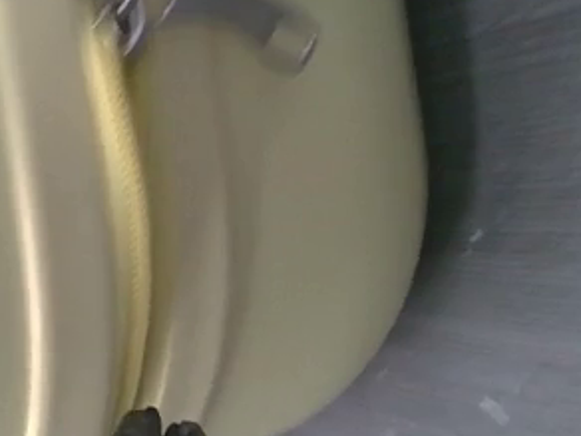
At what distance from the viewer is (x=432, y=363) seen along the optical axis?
0.892ft

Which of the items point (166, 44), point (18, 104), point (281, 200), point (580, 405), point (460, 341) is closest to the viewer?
point (18, 104)

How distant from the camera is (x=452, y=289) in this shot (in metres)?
0.262

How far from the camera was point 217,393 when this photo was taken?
0.642 feet

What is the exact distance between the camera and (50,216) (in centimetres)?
15.2

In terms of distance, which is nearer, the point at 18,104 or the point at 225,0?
the point at 18,104

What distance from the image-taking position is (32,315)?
6.09 inches

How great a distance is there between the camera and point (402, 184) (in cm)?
22.4

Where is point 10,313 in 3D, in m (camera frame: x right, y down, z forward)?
(-0.052, 0.017, 0.153)

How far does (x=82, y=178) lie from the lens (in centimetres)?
15.6

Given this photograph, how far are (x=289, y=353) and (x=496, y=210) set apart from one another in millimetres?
76

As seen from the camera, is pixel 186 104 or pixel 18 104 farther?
pixel 186 104

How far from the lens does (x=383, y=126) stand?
21.5 cm

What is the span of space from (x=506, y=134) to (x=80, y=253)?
131mm

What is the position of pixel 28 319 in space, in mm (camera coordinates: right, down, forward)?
(-49, 19, 155)

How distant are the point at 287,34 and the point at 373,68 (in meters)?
0.030

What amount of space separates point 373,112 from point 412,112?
21 mm

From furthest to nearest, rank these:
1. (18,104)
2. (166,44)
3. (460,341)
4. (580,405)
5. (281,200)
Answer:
(460,341) → (580,405) → (281,200) → (166,44) → (18,104)

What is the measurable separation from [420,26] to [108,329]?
0.478 feet

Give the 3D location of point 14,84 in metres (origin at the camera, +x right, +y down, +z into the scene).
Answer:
(-0.048, -0.023, 0.149)

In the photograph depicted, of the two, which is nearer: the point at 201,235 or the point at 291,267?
the point at 201,235

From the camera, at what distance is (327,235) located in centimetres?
20.6
